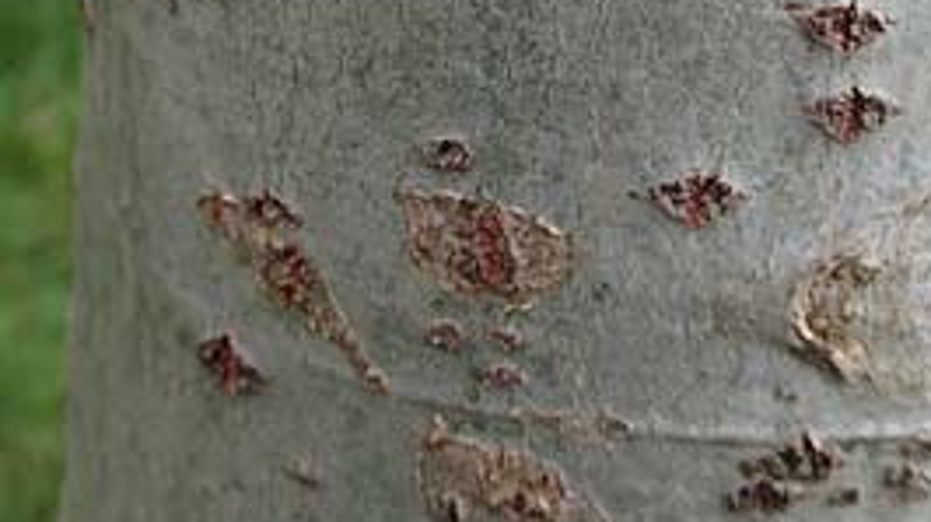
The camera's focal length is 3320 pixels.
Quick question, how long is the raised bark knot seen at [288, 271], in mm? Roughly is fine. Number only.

60

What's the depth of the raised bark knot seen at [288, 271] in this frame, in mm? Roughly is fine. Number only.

775

